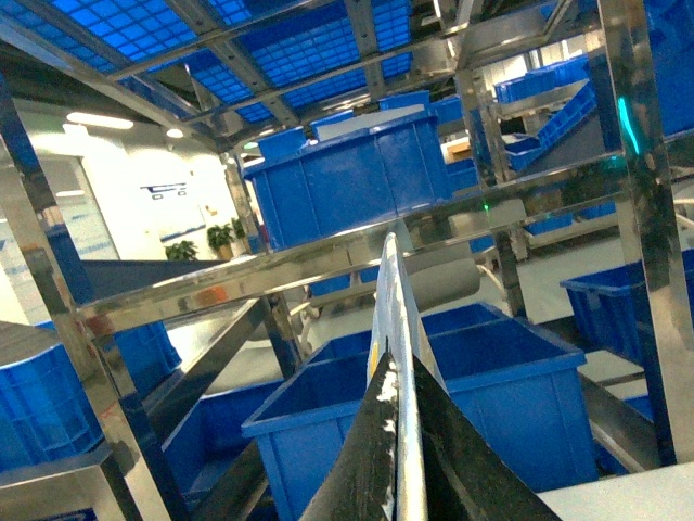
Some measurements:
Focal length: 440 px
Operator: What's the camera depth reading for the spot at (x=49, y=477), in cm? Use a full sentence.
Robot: The distance from the camera to the spot at (x=49, y=477) is 58.1 centimetres.
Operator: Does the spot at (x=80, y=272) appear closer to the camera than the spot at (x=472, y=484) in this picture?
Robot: no
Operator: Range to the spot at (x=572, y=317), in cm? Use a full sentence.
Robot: Seen from the camera, the spot at (x=572, y=317) lies at a depth of 118.5 centimetres.
